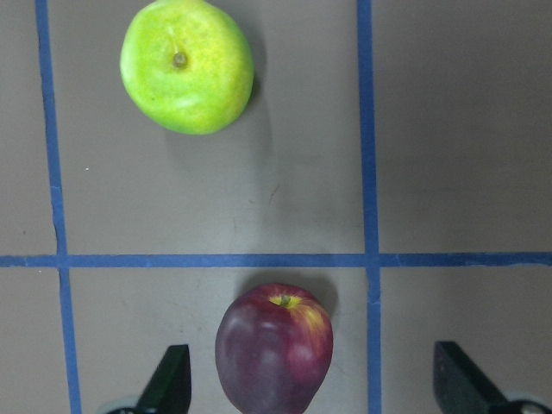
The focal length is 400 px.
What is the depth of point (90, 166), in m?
0.308
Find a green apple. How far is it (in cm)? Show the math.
Location: (186, 59)
Endpoints: (120, 67), (253, 67)
Size in the image = 253 - 120 = 133 px
Physical size: about 7.8 cm
Distance = focal length * physical size / size in the image = 400 * 7.8 / 133 = 23.5 cm
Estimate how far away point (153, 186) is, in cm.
30.5
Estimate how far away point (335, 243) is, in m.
0.294
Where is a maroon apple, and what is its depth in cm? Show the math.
Location: (274, 336)
Endpoints: (216, 348), (332, 348)
Size in the image = 332 - 216 = 116 px
Physical size: about 7.4 cm
Distance = focal length * physical size / size in the image = 400 * 7.4 / 116 = 25.5 cm
